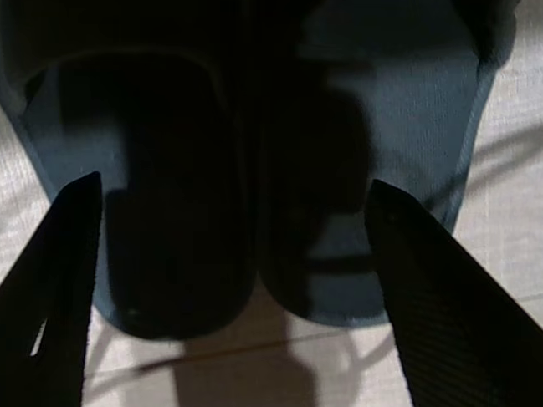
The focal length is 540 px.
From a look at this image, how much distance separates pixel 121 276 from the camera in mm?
242

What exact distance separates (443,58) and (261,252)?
10.8cm

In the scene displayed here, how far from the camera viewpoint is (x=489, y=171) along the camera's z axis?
256 millimetres

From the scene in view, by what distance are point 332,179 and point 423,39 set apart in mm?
63

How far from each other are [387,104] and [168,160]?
0.298 feet

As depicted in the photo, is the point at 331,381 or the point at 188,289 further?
the point at 331,381

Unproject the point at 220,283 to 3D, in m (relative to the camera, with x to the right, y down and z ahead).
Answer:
(-0.024, 0.037, 0.252)

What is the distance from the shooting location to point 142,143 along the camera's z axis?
220mm

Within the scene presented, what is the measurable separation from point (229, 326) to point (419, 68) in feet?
0.47

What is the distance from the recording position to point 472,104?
0.757 ft

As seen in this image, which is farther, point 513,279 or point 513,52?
point 513,279

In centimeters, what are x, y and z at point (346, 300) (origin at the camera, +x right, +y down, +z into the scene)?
(3.4, 4.5, 25.5)

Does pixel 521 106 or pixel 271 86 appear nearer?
pixel 271 86

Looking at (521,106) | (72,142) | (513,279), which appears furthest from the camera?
(513,279)

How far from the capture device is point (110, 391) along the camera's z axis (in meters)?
0.27

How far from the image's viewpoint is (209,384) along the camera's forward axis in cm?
27.6

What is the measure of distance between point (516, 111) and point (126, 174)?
6.63 inches

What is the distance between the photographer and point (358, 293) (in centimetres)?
25.4

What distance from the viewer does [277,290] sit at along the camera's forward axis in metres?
0.25

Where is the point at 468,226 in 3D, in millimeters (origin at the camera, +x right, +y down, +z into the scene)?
(90, 11, 264)

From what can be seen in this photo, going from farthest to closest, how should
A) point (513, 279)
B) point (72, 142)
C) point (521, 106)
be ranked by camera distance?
1. point (513, 279)
2. point (521, 106)
3. point (72, 142)

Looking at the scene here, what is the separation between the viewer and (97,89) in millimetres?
209

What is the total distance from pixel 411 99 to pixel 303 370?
0.14m
